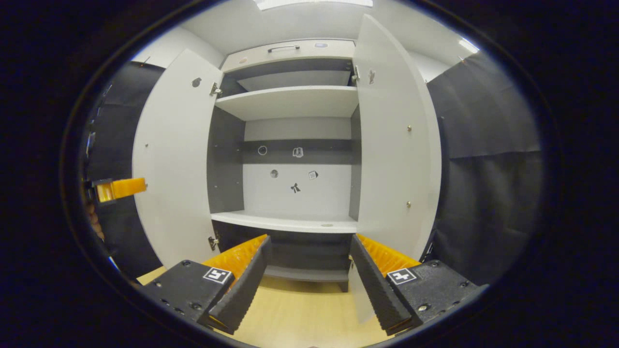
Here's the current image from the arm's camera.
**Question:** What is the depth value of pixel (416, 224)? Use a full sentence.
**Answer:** Pixel (416, 224) is at a depth of 12.8 cm.

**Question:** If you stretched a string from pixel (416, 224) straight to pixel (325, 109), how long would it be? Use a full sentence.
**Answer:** The real-world distance between pixel (416, 224) and pixel (325, 109) is approximately 53.6 cm.

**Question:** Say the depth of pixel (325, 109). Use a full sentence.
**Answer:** Pixel (325, 109) lies at roughly 53.2 cm from the camera.

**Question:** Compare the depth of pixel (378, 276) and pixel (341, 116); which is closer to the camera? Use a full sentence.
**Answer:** Comparing how far pixel (378, 276) and pixel (341, 116) are from the camera, the nearer is pixel (378, 276).

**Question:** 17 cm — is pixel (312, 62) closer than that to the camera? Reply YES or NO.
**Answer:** NO

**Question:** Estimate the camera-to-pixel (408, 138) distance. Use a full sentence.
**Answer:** The z-distance from the camera to pixel (408, 138) is 15.0 cm.

